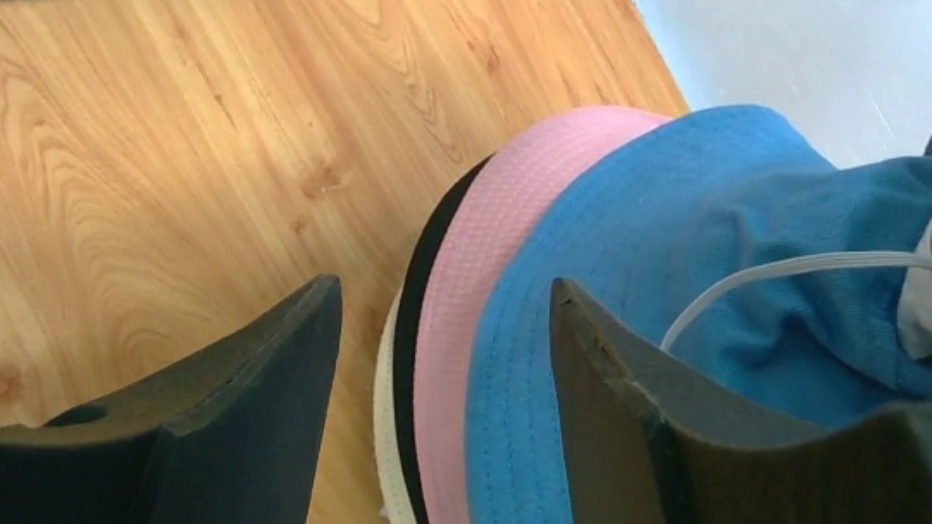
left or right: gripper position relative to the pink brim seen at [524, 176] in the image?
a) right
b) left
b) left
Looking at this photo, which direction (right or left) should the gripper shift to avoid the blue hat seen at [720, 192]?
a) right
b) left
b) left
